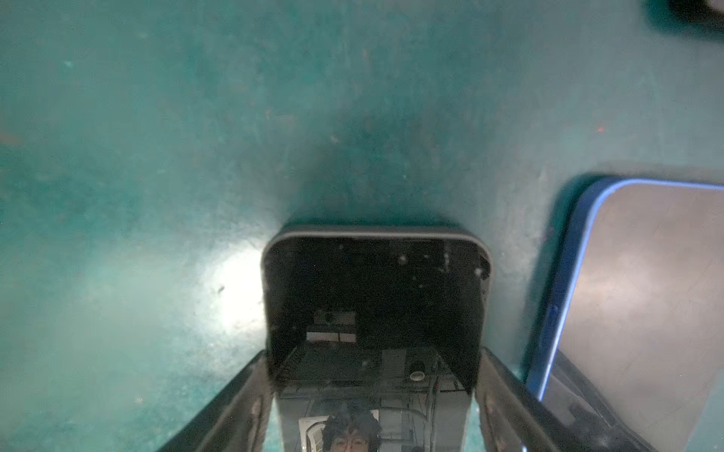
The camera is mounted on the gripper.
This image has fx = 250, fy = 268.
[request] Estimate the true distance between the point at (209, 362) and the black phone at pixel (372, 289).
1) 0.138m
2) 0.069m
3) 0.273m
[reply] 2
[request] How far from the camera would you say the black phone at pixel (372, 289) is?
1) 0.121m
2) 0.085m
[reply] 2
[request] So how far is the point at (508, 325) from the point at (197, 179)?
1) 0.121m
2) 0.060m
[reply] 1
